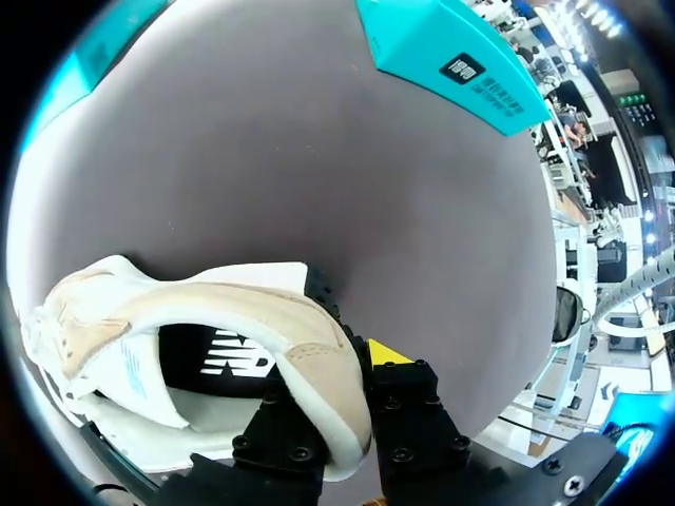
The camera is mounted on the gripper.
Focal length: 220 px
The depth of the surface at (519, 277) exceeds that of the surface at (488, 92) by 10.8 cm.
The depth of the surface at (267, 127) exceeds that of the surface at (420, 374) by 8.2 cm.
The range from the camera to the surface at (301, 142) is 17.7 cm.
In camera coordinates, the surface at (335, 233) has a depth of 18.8 cm.
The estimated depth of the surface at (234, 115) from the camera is 15.0 cm.
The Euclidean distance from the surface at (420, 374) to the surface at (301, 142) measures 19.5 cm.
